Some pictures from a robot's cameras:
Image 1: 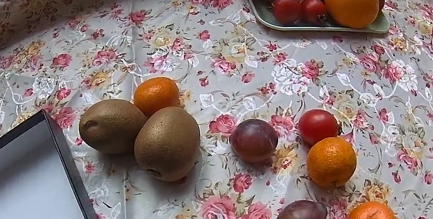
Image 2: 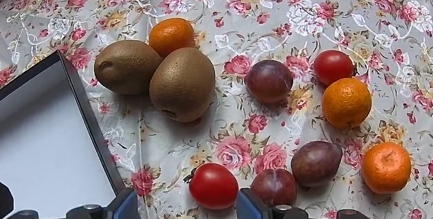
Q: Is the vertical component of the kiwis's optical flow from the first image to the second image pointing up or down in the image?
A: up
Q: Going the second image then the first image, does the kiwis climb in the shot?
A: no
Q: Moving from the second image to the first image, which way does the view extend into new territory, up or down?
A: up
